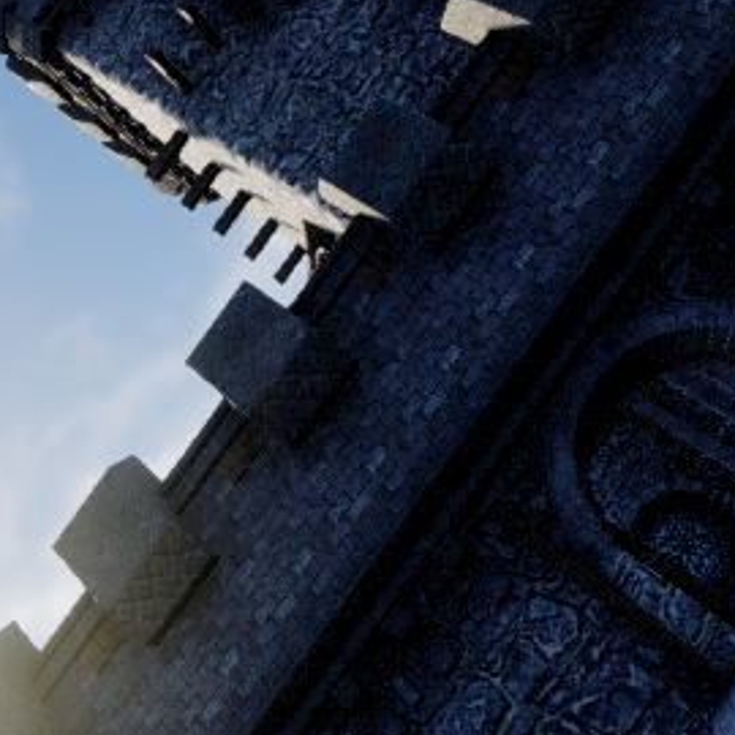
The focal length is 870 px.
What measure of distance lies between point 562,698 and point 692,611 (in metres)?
1.64

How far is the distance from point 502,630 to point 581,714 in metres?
1.07

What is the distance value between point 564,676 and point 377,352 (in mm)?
4036

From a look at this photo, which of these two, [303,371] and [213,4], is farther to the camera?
[213,4]

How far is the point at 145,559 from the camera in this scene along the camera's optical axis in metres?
10.8

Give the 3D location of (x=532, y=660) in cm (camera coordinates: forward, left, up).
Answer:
(1039, -166, -311)

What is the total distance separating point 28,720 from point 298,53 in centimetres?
1391

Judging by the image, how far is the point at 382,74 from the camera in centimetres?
1776

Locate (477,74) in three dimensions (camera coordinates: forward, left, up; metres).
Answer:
(11.57, -1.39, 3.89)

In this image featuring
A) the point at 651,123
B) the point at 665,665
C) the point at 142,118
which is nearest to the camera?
the point at 665,665

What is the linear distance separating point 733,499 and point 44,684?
68.7ft

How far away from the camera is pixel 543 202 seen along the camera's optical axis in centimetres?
1093

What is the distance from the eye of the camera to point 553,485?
1061 centimetres

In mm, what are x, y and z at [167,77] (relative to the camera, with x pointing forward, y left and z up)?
(18472, 4490, 6518)

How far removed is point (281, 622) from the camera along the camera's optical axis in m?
10.7

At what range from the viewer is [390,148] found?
1107cm

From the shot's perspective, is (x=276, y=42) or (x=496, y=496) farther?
(x=276, y=42)

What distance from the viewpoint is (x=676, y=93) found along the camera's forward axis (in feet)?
35.3

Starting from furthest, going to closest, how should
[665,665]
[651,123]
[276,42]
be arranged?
[276,42]
[651,123]
[665,665]

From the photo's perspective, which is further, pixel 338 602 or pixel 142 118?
pixel 142 118

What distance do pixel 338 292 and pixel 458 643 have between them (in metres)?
4.34

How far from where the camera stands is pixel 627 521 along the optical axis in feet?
90.6

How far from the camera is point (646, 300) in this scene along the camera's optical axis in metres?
10.8
